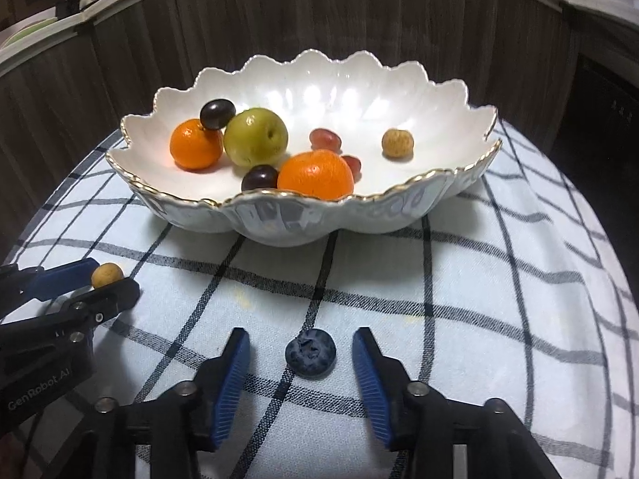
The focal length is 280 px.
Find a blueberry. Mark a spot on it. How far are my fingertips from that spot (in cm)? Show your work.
Where the fingertips would meet: pixel (304, 336), depth ≈ 12.9 cm
Blueberry: pixel (310, 353), depth ≈ 11.4 cm
Forward = object depth − fingertip depth = 11.4 − 12.9 = -1.5 cm
Right of the fingertips ≈ 0.3 cm
Down from the fingertips ≈ 0.3 cm
Distance = √(forward² + right² + down²) = √((-1.5)² + 0.3² + 0.3²) = 1.6 cm
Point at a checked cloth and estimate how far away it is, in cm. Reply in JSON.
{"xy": [502, 294], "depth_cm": 13.1}
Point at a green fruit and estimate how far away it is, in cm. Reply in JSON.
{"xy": [256, 135], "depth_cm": 18.3}
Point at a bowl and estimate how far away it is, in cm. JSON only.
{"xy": [356, 97], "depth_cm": 26.4}
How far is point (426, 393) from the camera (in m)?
0.074
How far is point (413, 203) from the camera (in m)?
0.110
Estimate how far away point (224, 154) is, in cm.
23.2
